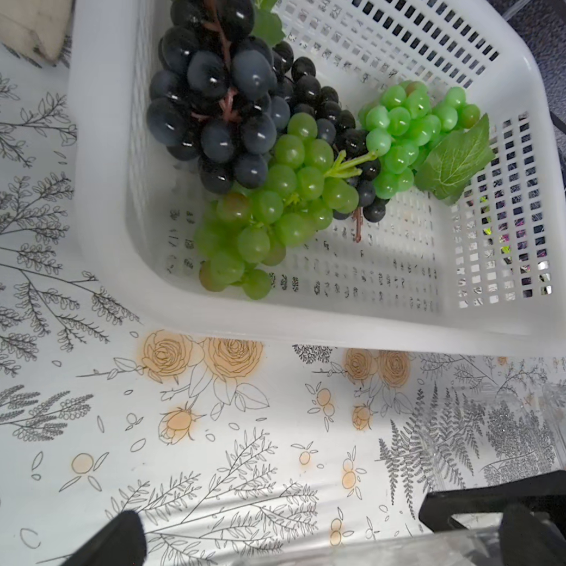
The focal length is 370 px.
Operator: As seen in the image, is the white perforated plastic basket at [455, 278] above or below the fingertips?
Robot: above
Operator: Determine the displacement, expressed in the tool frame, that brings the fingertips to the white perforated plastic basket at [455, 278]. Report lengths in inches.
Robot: right: 5.3 in / down: 1.7 in / forward: 10.8 in
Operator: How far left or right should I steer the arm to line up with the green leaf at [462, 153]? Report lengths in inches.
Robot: right: 4.9 in
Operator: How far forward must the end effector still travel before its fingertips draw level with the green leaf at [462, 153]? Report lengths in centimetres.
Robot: 27.8 cm
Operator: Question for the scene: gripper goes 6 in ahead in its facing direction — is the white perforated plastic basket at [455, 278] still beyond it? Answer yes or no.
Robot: yes
